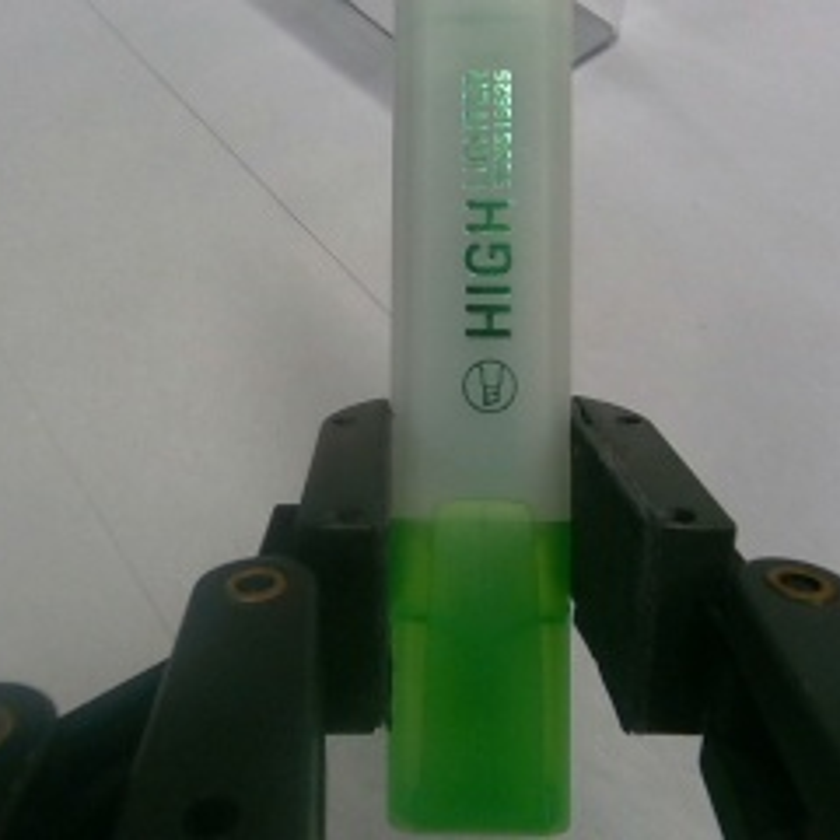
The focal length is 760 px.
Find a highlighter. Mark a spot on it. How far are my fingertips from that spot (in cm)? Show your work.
Where the fingertips would meet: pixel (471, 463), depth ≈ 11.2 cm
Highlighter: pixel (481, 113), depth ≈ 8.6 cm
Ahead = object depth - fingertip depth = 8.6 - 11.2 = -2.6 cm
Right of the fingertips ≈ -0.1 cm
Down from the fingertips ≈ -4.1 cm
Total distance = √(ahead² + right² + down²) = √((-2.6)² + (-0.1)² + (-4.1)²) = 4.9 cm
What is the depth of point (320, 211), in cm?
22.9
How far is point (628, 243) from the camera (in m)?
0.215
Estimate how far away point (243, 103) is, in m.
0.253
